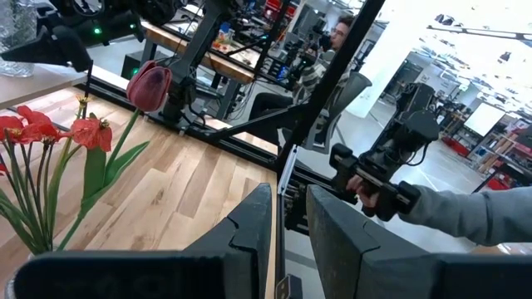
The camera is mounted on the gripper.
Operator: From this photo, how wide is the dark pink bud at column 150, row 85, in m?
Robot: 0.035 m
